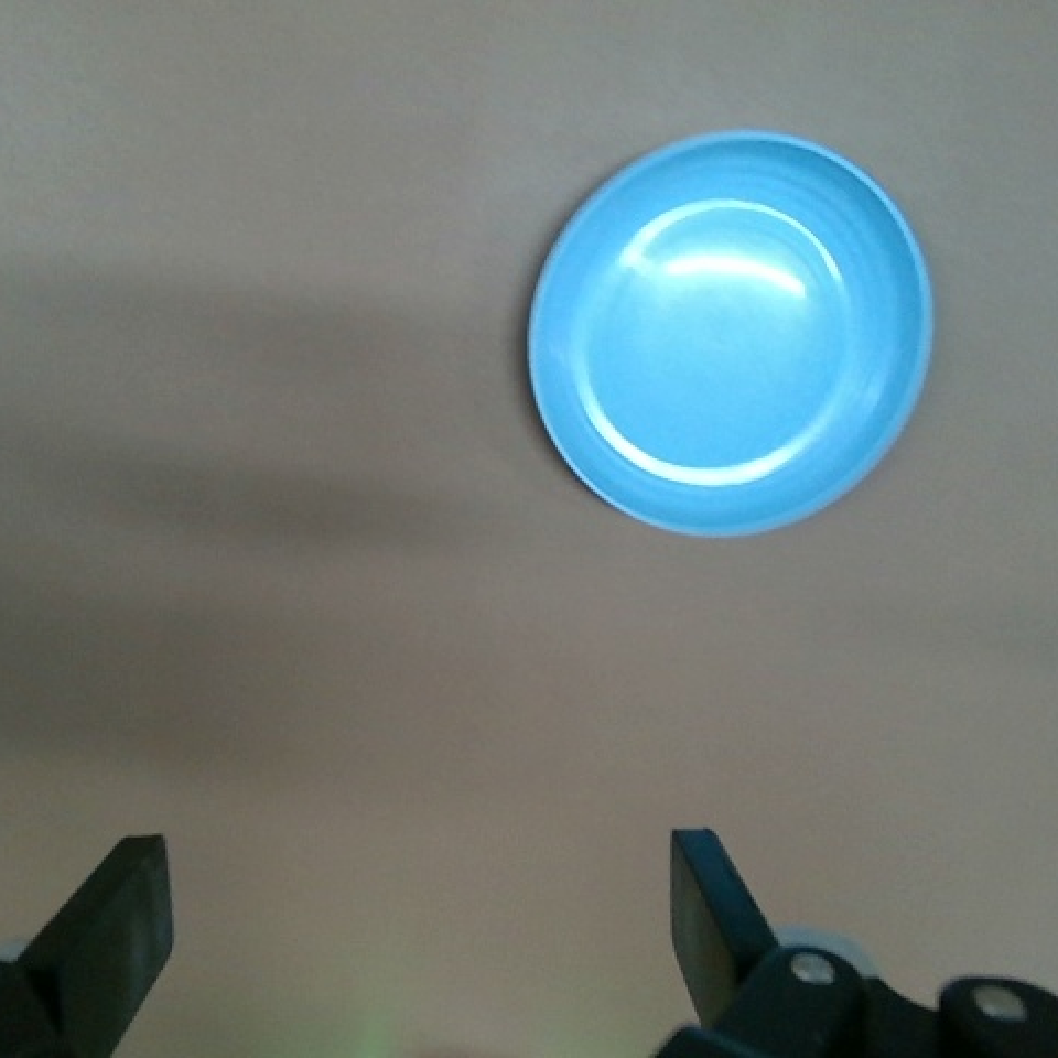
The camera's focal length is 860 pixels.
| the blue plate est. width | 0.196 metres |
